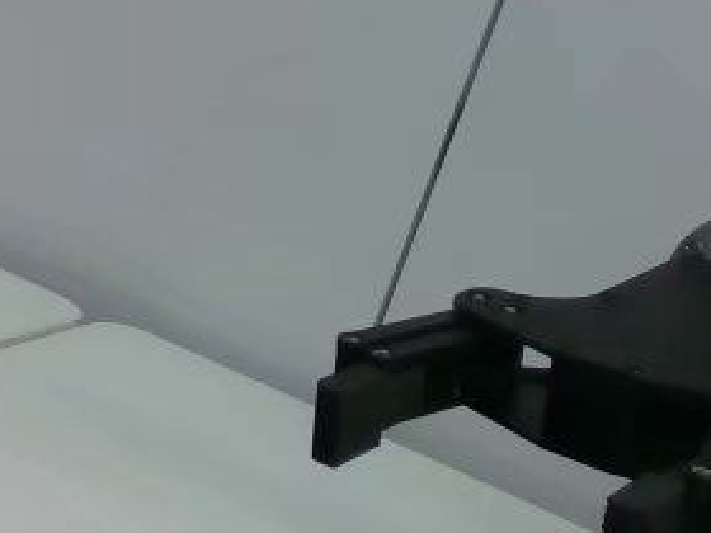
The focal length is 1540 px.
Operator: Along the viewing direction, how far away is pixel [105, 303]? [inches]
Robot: It's about 37.6 in away.
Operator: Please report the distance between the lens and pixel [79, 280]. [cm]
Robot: Approximately 95.7 cm.
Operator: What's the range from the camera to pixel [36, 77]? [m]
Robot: Somewhere near 0.948 m.
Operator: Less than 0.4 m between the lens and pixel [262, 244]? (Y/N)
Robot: N.
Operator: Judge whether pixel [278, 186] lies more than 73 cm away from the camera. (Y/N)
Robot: Y.
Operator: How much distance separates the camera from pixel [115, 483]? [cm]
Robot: Somewhere near 68.3 cm.
